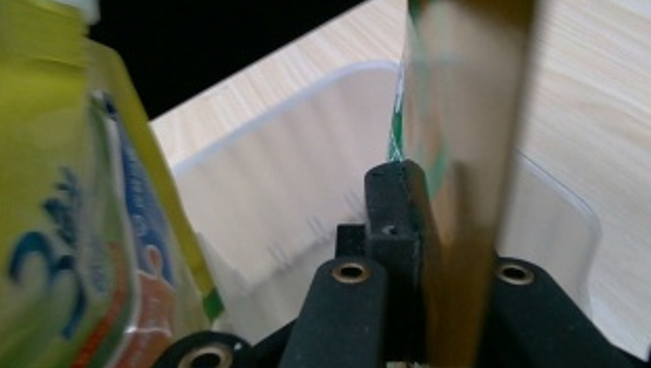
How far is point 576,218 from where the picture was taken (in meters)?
0.143

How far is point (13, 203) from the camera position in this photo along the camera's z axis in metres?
0.083

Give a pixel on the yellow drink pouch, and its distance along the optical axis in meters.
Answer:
[30,197], 0.087 meters

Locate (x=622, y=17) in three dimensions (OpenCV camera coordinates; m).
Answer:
(0.211, -0.118, 0.302)

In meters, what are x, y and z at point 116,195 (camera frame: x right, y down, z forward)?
(-0.055, 0.003, 0.125)

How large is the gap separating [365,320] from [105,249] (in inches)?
2.90

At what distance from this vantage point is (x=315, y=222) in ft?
0.844

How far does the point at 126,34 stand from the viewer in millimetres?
732

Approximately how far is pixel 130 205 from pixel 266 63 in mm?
265

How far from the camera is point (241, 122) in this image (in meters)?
0.345

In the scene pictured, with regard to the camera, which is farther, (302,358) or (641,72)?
(641,72)

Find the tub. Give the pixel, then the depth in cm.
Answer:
[281,174], 22.5 cm

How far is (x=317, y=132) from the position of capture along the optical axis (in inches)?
8.66

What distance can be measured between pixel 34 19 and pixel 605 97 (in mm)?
291

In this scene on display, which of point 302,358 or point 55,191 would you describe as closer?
point 302,358

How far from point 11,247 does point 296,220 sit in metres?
0.172

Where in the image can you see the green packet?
(459, 124)

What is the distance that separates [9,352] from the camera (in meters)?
0.083

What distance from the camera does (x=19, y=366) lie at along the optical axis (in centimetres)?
8.6

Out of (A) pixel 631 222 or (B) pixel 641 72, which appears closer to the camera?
(A) pixel 631 222
